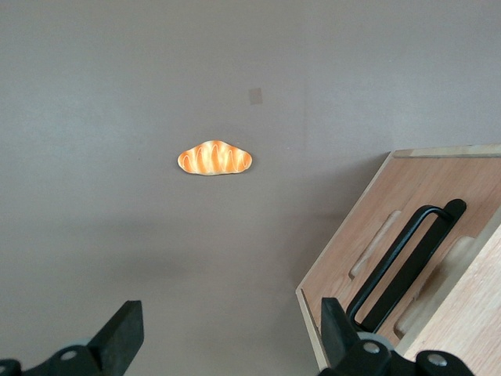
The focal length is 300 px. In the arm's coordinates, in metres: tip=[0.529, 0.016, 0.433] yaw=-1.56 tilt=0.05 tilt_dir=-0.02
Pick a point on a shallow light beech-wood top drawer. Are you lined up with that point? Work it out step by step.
Shallow light beech-wood top drawer: pixel (383, 235)
Where the gripper would land: (245, 193)
Error right in the image ≈ 0.204 m
Error up in the image ≈ -0.046 m
Image right, in the arm's axes = (cos(yaw), sin(yaw)) = (cos(-1.56), sin(-1.56)) = (0.011, -1.000)
Image up, in the arm's axes = (-sin(yaw), cos(yaw)) = (1.000, 0.011)
Move = error right × image right + error up × image up = 0.204 × (0.011, -1.000) + (-0.046) × (1.000, 0.011) = (-0.044, -0.205) m
Goal = tip + move = (0.529, 0.016) + (-0.044, -0.205) = (0.485, -0.189) m
Distance to move = √((-0.044)² + (-0.205)²) = 0.210 m
Lined up (within 0.02 m)? 0.210 ≥ 0.02, so no
